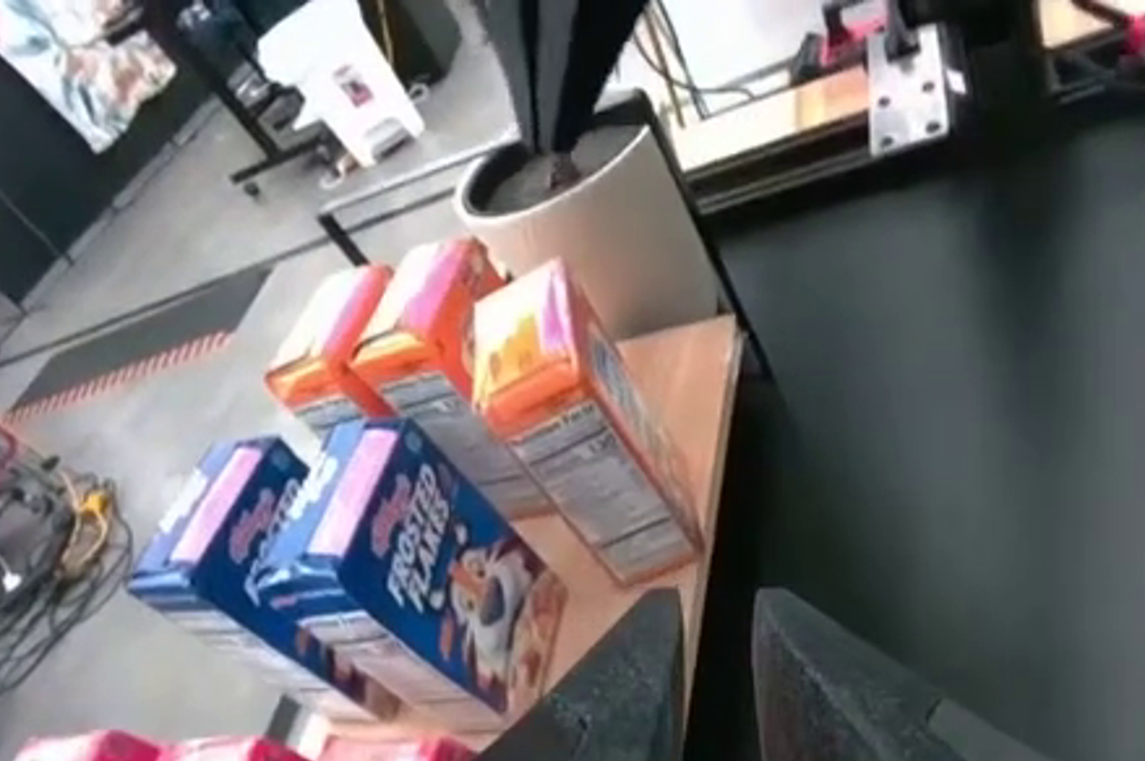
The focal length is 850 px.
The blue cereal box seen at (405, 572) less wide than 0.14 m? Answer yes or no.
yes

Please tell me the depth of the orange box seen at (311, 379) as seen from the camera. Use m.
approximately 0.378 m

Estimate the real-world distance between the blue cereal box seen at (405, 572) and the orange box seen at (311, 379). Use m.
approximately 0.127 m

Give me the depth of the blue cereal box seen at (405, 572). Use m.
approximately 0.300 m

